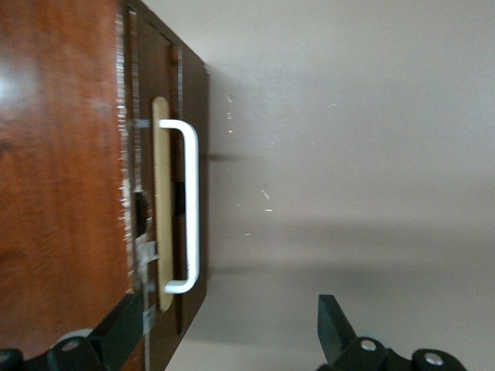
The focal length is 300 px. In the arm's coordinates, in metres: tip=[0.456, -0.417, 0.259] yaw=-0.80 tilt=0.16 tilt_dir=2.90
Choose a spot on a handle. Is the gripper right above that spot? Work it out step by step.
Handle: at (178, 286)
Spot straight below the gripper: (267, 200)
Error right in the image ≈ -0.075 m
Error up in the image ≈ -0.051 m
Image right, in the arm's axes = (cos(yaw), sin(yaw)) = (cos(-0.80), sin(-0.80)) = (0.697, -0.717)
Image up, in the arm's axes = (-sin(yaw), cos(yaw)) = (0.717, 0.697)
Move = error right × image right + error up × image up = -0.075 × (0.697, -0.717) + (-0.051) × (0.717, 0.697) = (-0.089, 0.018) m
Target = tip + move = (0.456, -0.417) + (-0.089, 0.018) = (0.367, -0.399) m
Length of the move = √((-0.089)² + 0.018²) = 0.091 m
Lined up (within 0.02 m)? 0.091 ≥ 0.02, so no
